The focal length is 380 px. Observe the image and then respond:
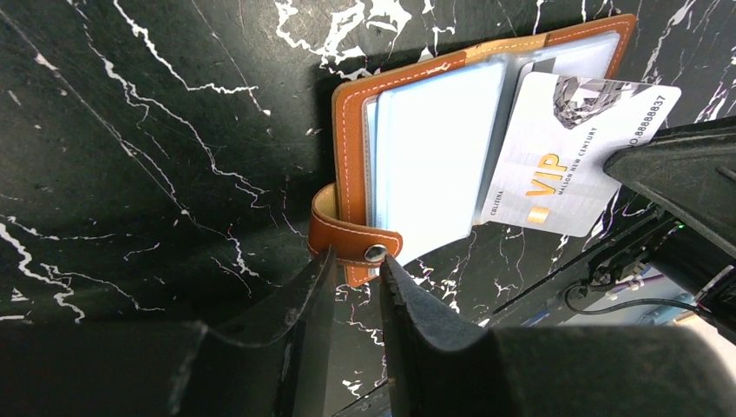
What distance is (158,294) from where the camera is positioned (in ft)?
0.503

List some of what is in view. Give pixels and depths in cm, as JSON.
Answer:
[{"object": "stitched-leather card holder", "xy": [351, 148], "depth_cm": 13.4}]

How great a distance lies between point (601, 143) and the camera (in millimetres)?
154

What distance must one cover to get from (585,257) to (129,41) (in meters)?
0.382

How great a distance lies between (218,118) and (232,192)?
0.030 m

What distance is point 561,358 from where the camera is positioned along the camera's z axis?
32 mm

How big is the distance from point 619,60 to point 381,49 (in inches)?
5.16

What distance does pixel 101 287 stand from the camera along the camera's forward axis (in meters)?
0.140

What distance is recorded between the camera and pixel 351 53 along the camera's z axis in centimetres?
12.9

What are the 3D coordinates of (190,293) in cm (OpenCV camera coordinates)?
(-7.3, 3.5, 16.1)

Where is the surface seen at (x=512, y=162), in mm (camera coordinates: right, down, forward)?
(71, -23, 175)

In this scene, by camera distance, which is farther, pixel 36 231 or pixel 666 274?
pixel 666 274

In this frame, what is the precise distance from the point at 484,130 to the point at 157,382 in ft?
0.514

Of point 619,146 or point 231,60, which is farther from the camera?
point 619,146

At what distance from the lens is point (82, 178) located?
11.4 cm

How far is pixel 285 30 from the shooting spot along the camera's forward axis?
0.115m

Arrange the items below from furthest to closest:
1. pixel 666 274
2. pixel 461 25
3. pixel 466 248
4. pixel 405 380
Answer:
1. pixel 666 274
2. pixel 466 248
3. pixel 461 25
4. pixel 405 380

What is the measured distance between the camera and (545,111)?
0.154 meters
